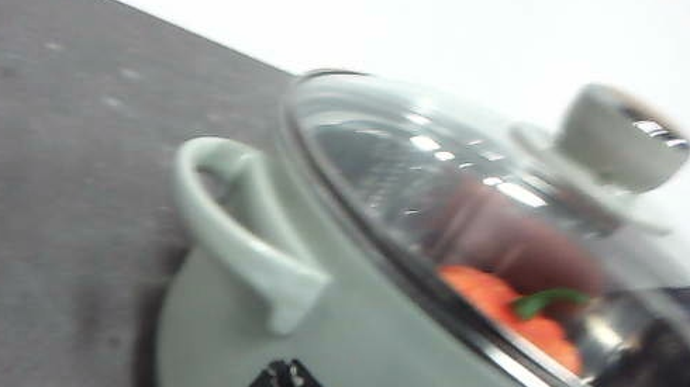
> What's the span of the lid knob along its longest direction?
~4.2 centimetres
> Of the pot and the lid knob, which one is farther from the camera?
The lid knob
